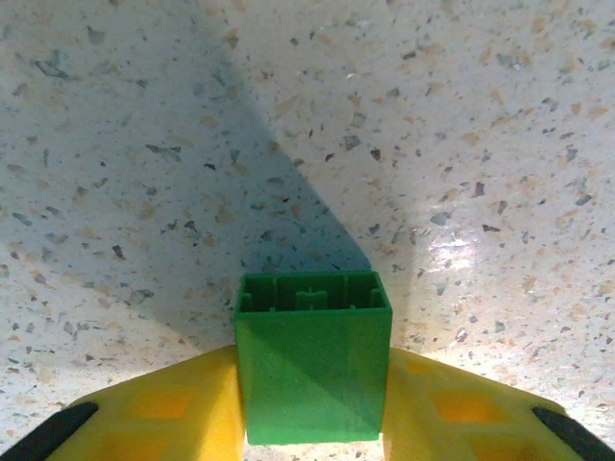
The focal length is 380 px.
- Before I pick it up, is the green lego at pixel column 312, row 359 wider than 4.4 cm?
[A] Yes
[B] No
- B
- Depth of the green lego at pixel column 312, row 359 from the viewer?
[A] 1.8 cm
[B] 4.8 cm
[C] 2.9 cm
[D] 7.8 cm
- D
